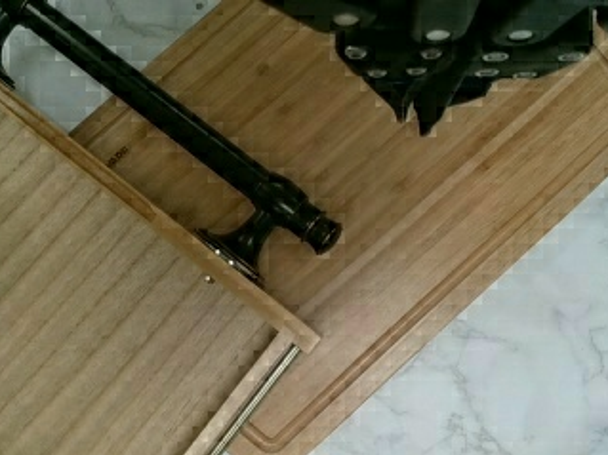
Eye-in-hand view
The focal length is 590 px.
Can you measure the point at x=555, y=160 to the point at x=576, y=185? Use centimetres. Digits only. 2.3
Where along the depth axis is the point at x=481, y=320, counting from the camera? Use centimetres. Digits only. 43.4
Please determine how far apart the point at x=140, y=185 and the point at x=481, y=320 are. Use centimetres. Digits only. 27.4
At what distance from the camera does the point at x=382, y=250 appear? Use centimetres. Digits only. 42.9
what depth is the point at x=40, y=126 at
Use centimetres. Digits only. 34.8
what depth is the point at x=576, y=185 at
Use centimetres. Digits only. 43.2
